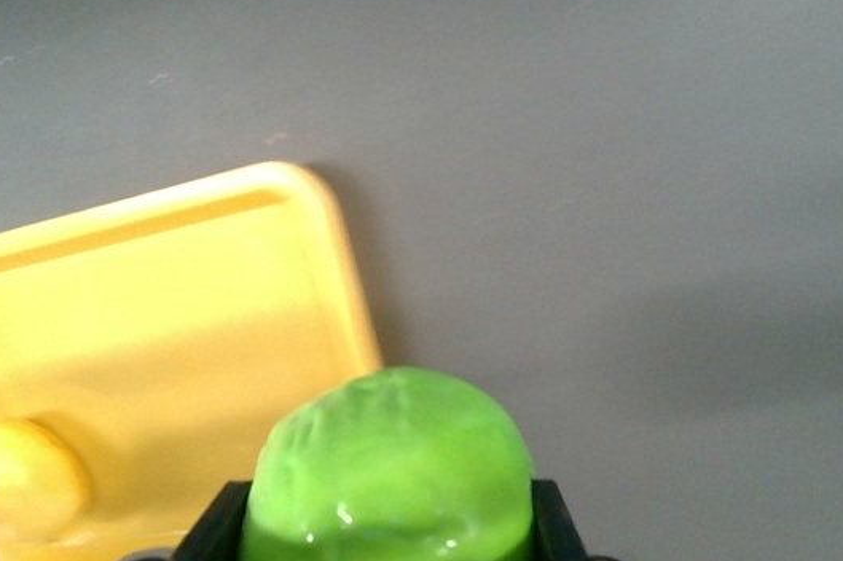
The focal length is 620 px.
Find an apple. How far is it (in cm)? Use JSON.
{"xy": [381, 518], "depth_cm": 12.1}
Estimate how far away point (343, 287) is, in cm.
35.1
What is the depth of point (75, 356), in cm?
41.1
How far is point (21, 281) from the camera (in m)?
0.40
